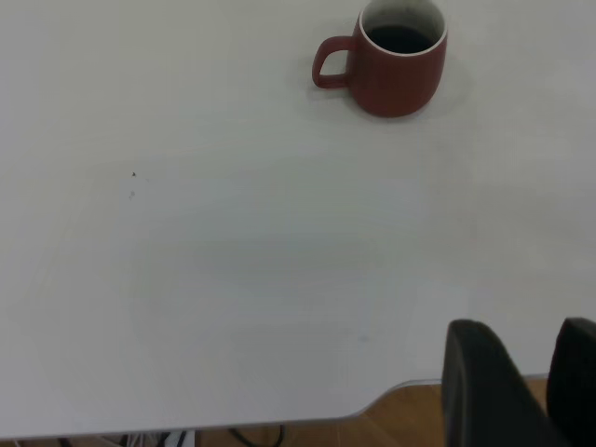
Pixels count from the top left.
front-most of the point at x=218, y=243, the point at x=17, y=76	point at x=218, y=243
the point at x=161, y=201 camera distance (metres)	0.542
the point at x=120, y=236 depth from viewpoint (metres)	0.527
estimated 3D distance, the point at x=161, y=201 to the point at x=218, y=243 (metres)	0.072
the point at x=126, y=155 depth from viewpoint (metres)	0.565
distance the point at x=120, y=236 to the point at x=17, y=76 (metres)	0.230
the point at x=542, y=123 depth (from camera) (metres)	0.575
